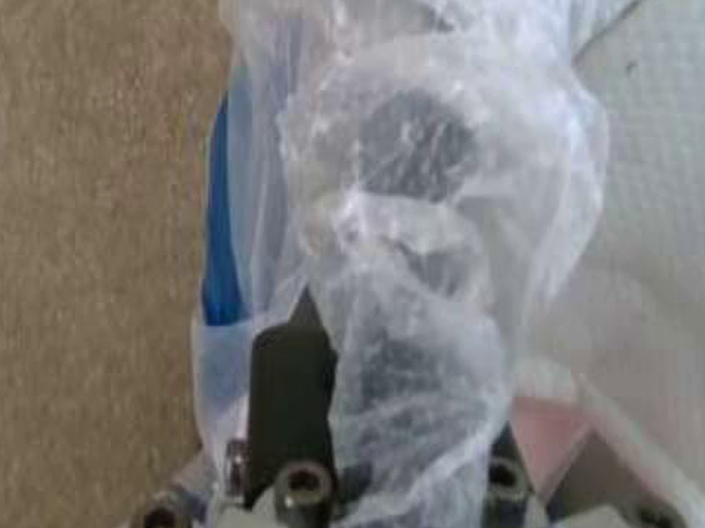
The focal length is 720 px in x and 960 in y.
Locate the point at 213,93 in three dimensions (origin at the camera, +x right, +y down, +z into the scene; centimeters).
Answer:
(-7.2, -6.5, 36.5)

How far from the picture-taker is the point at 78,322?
326 millimetres

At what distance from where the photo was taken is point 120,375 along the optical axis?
12.80 inches

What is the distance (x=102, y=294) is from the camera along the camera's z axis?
0.33 meters

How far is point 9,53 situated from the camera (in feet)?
1.13

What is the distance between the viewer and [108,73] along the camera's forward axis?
0.35m

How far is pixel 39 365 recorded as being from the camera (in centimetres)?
31.8

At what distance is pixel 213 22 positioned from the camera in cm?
37.1

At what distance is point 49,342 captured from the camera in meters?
0.32

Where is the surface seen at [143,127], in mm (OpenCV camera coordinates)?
(-104, -51, 352)

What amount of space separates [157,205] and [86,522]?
0.385ft

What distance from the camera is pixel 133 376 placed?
1.071ft

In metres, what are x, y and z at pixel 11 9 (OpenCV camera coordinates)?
(-0.170, -0.095, 0.348)
